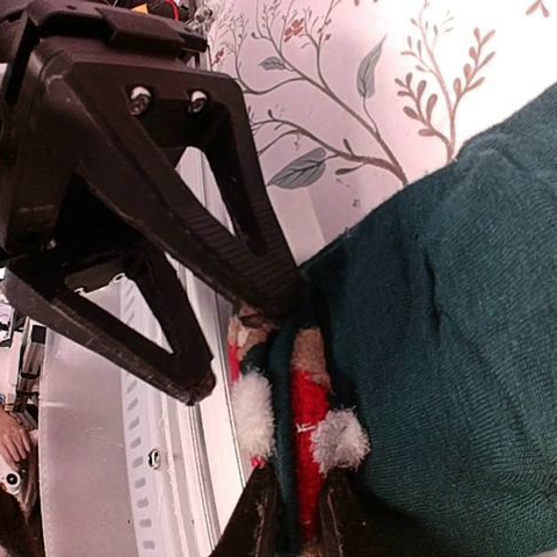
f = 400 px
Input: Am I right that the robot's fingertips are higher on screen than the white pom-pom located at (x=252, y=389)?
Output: No.
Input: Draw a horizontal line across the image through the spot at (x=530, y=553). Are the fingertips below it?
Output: No.
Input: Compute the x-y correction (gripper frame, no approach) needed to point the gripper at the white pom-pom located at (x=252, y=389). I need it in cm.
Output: 1.1 centimetres left, then 2.7 centimetres up.
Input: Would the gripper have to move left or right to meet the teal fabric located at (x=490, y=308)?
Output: Right.
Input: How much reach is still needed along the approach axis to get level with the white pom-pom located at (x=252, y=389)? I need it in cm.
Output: 0.5 centimetres.
